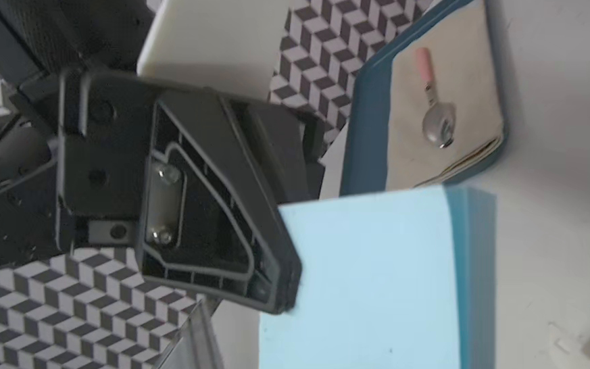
What is the distance between the camera and pixel [197, 44]? 6.7 inches
How much farther than pixel [179, 253] is pixel [62, 265] from the camera? 19.2 inches
Does pixel [490, 358] lie beyond 1 inch of the camera? (yes/no) yes
Give me the depth of pixel [367, 155]. 21.6 inches
